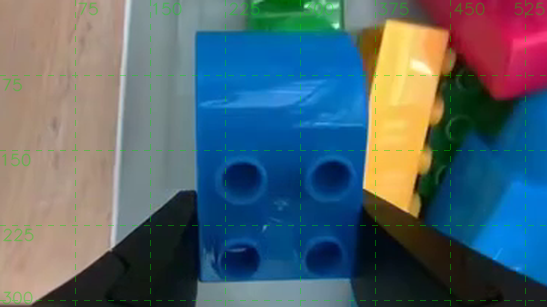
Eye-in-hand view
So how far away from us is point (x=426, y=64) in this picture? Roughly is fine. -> Point (x=426, y=64) sits about 145 mm away.
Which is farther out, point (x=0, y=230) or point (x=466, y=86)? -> It would be point (x=0, y=230).
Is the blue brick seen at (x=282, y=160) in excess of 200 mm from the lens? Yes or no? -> No
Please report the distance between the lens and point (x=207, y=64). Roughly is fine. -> Point (x=207, y=64) sits about 90 mm away.
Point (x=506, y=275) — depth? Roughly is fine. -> About 69 mm from the camera.
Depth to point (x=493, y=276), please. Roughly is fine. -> 69 mm or so.
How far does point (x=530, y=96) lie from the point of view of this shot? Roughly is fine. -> The camera is 130 mm from point (x=530, y=96).
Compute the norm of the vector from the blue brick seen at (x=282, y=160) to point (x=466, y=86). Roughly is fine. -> 86 mm or so.
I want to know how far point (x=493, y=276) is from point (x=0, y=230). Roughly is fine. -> About 177 mm, straight-line.
